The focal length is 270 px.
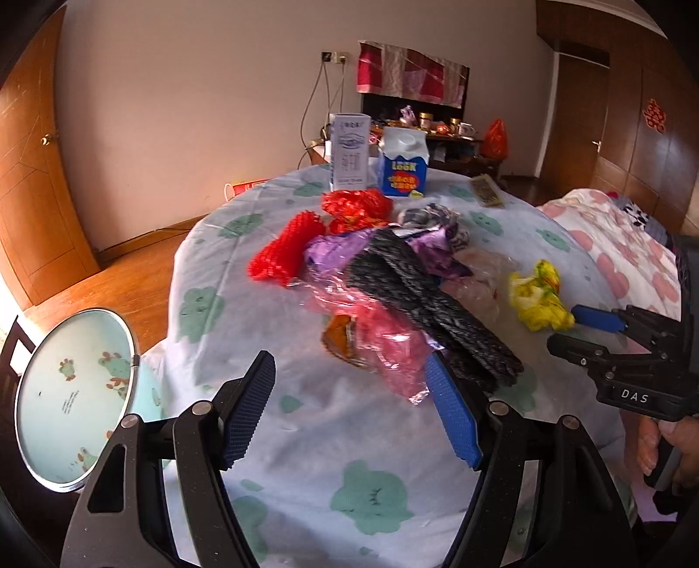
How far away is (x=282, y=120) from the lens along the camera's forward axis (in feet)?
4.57

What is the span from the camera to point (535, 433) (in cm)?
6.2

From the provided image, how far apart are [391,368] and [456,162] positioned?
1.89 meters

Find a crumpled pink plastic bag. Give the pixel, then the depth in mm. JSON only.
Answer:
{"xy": [385, 345], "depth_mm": 156}

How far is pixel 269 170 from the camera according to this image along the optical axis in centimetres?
156.8

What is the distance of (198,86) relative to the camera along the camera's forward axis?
101.5 cm

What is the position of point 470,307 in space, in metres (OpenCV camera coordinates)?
(0.086, 0.014, 0.178)

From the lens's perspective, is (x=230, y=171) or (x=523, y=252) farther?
(x=230, y=171)

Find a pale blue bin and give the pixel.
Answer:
(74, 398)

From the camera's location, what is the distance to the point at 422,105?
1534 millimetres

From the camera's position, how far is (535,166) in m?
2.81

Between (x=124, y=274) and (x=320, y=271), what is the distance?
5.277 ft

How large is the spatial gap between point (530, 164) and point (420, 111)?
2.29 metres

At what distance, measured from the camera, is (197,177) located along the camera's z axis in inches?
53.65

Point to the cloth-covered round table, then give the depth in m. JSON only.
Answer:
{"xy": [306, 437], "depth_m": 0.131}

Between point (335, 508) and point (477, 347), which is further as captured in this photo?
point (477, 347)

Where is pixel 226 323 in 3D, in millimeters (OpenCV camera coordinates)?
(-97, 28, 194)

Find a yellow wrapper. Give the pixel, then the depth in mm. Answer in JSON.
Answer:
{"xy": [540, 295], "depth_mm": 197}

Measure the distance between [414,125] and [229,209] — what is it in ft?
5.14

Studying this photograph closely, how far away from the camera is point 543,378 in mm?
156

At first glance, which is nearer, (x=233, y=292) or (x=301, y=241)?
(x=233, y=292)
